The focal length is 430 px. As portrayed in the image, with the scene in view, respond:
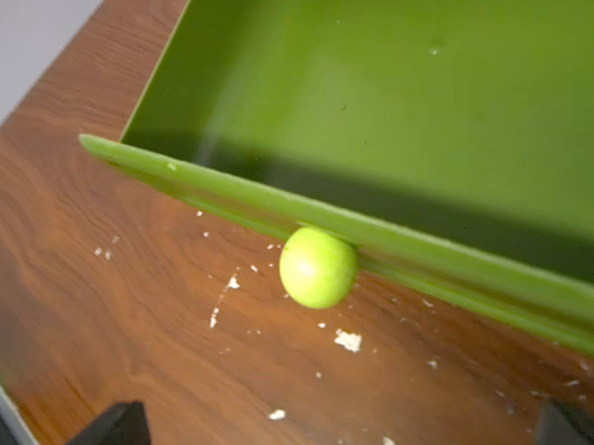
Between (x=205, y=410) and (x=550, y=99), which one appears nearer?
(x=550, y=99)

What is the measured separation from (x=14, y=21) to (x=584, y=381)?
24.35 inches

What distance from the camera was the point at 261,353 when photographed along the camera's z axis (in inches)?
9.74

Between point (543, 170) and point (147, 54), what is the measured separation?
0.409m

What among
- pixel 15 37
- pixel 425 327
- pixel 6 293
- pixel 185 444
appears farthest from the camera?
pixel 15 37

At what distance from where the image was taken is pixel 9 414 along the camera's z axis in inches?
12.07

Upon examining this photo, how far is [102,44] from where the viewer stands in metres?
0.492

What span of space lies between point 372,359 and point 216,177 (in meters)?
0.132

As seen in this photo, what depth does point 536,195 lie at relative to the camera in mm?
137

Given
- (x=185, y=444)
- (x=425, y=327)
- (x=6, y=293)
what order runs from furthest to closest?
(x=6, y=293), (x=185, y=444), (x=425, y=327)

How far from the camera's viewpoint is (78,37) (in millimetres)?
533

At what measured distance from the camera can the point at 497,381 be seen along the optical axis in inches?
7.56

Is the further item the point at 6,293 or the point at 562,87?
the point at 6,293

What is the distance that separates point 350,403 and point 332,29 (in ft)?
0.552

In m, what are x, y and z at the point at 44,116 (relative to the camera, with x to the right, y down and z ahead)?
(-0.269, -0.108, 0.469)

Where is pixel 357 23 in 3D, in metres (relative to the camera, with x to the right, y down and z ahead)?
(0.028, -0.084, 0.185)

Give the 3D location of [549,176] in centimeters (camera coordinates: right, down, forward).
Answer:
(8.4, -1.5, 13.6)

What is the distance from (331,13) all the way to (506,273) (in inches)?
5.76

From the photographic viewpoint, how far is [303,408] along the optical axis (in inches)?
8.88

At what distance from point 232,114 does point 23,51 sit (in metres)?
0.458

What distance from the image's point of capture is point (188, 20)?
0.591 ft

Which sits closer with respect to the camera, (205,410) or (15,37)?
(205,410)

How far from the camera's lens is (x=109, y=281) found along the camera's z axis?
1.055 ft
